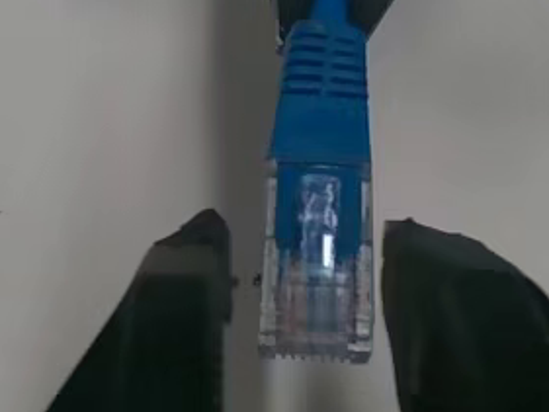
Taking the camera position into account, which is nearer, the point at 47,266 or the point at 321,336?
the point at 321,336

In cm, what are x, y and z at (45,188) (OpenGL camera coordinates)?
(-4.8, 0.4, -16.1)

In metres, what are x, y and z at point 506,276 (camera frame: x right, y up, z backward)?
(0.025, -0.007, -0.083)

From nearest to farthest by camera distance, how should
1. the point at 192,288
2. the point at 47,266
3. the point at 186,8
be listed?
the point at 192,288
the point at 47,266
the point at 186,8

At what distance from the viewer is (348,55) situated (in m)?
0.102

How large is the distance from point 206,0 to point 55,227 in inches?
2.79

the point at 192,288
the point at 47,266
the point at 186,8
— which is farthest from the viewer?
the point at 186,8

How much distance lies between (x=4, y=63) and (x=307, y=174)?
11.3 centimetres

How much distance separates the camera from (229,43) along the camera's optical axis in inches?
7.20

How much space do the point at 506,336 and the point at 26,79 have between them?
0.137 m

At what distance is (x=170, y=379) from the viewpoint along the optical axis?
6.9cm

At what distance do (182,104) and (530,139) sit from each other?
0.077m

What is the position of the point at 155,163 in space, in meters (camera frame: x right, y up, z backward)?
(-0.026, 0.009, -0.165)

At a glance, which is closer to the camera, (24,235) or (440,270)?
(440,270)

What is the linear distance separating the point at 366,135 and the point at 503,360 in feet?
0.118

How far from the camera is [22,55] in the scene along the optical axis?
180 mm

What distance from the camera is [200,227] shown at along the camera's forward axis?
99 mm

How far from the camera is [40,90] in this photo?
6.89 inches

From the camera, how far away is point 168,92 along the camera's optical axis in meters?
0.175

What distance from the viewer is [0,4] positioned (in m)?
0.189

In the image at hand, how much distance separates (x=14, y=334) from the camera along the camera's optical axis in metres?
0.143

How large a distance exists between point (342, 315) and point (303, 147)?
0.023m
